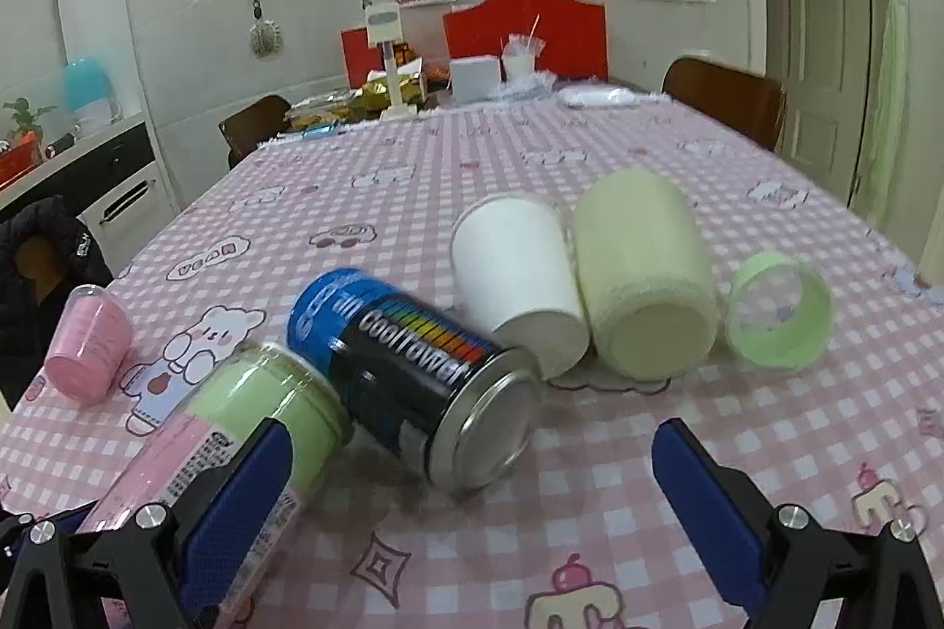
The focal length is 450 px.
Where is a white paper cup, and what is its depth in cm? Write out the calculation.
Pixel: (520, 288)
Opposite edges: (458, 302), (574, 274)
Apparent size = √((574 - 458)² + (302 - 274)²) = 119 px
Real size ≈ 5.9 cm
Distance = focal length × real size / apparent size = 450 × 5.9 / 119 = 22.3 cm
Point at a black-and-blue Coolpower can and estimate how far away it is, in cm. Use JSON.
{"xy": [414, 376], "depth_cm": 15.8}
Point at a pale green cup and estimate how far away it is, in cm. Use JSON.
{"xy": [644, 288], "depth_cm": 18.4}
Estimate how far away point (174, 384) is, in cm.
25.4
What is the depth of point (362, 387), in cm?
16.9
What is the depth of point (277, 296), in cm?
32.9
